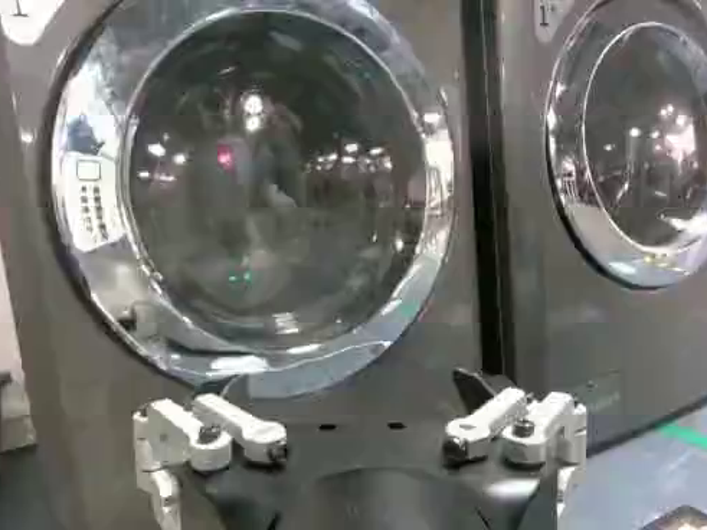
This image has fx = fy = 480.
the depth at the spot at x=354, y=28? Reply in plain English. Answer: It's about 25.0 in away.
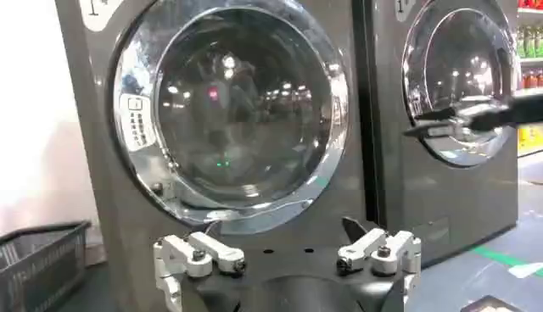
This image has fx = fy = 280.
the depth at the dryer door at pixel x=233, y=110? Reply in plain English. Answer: It's about 26.4 in away.
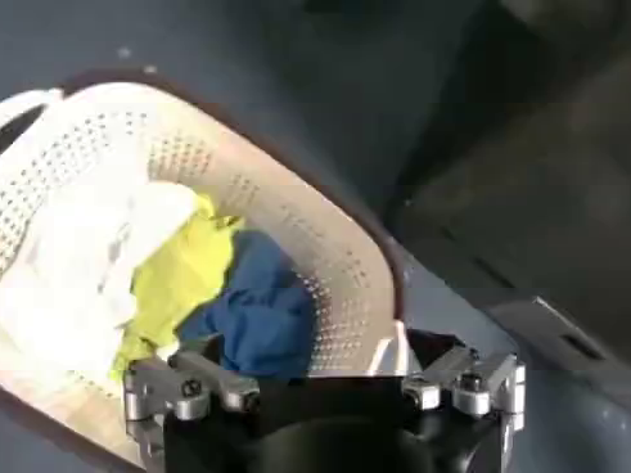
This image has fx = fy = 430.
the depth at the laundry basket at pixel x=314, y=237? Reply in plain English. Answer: It's about 19.5 in away.
